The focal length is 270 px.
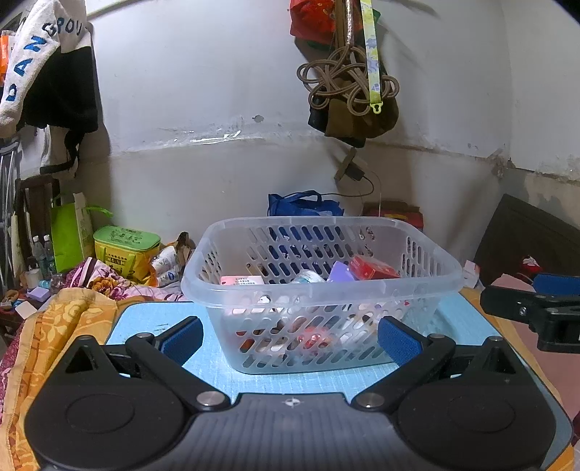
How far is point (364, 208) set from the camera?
104.1cm

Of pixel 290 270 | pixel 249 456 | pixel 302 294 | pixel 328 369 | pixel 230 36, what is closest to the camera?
pixel 249 456

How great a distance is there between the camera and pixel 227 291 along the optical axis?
212 mm

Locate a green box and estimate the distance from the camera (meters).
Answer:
(127, 246), 0.885 meters

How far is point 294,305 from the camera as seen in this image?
0.21 meters

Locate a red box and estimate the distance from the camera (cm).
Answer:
(373, 269), 33.6 cm

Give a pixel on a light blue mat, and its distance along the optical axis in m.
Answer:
(254, 380), 0.276 m

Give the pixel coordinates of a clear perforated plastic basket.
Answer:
(428, 290)

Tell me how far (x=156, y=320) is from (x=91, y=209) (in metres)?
0.92

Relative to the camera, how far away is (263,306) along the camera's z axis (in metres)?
0.21

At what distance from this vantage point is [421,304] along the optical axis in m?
0.25

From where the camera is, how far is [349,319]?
0.24 meters

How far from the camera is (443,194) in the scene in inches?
40.44

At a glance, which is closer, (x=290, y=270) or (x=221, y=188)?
(x=290, y=270)

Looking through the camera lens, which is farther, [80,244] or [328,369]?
[80,244]

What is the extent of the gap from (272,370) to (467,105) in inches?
49.52

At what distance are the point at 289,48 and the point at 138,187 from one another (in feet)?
2.58

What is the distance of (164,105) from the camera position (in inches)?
32.22

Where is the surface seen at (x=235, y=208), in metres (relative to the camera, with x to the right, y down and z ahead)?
(-0.206, -0.186, 1.008)

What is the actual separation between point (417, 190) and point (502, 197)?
506 millimetres

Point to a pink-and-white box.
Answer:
(242,281)

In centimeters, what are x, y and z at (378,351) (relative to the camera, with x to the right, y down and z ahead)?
(10.1, 10.7, 28.2)
